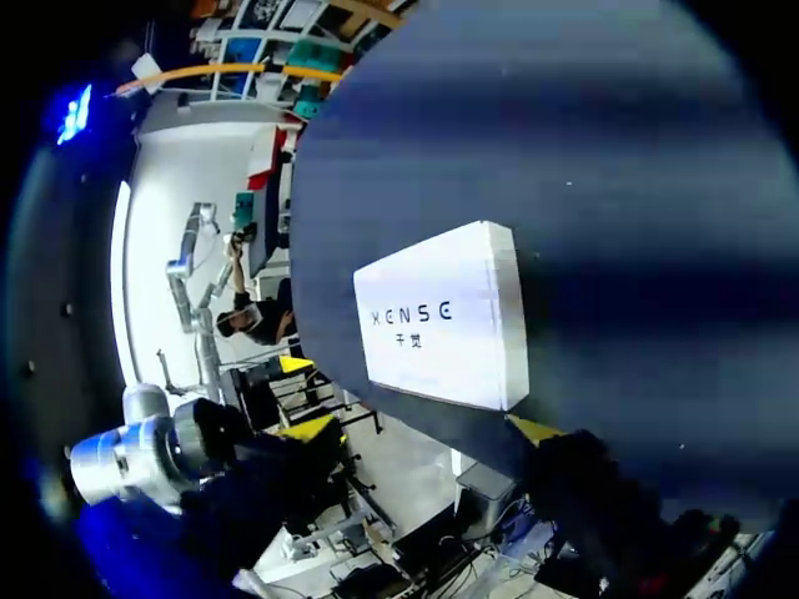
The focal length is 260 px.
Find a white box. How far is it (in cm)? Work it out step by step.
Position in the image: (440, 302)
Edge pixels: (430, 238), (454, 402)
Size in the image = √((454 - 430)² + (402 - 238)²) = 166 px
Real size ≈ 14.9 cm
Distance = focal length · real size / size in the image = 260 · 14.9 / 166 = 23.3 cm
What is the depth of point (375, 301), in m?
0.30
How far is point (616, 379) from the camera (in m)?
0.15
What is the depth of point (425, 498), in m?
1.75
